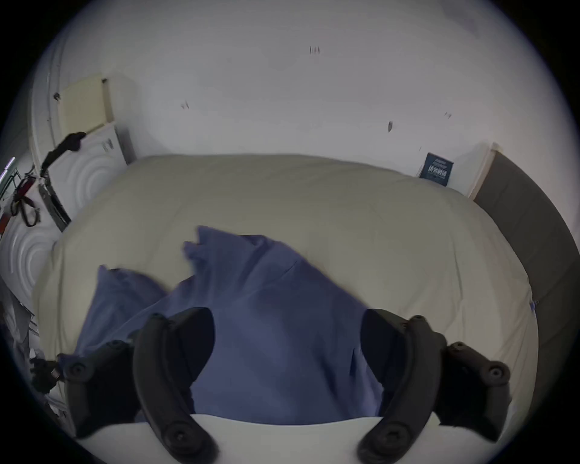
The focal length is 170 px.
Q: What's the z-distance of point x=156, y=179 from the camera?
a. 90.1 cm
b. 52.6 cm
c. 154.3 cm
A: b. 52.6 cm
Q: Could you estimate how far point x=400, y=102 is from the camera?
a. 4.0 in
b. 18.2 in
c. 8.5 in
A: b. 18.2 in
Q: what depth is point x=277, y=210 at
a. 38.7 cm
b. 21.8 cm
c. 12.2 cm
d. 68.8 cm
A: a. 38.7 cm
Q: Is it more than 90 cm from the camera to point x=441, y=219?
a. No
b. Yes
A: a. No
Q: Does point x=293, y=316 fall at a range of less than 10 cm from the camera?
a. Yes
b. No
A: b. No
